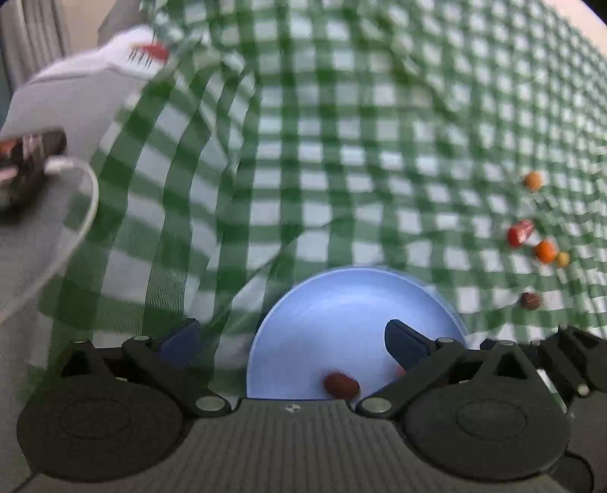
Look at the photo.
Quick one: depth of pixel <498, 93>, in millimeters? A rough figure will do. Format: JSON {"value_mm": 364}
In terms of distance to the camera, which is greater: pixel <204, 221> or pixel <369, 212>? Format: JSON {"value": "pixel <369, 212>"}
Pixel <451, 55> to pixel <498, 93>, how far, in millimeters? A rough figure will do. Format: JSON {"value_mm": 123}
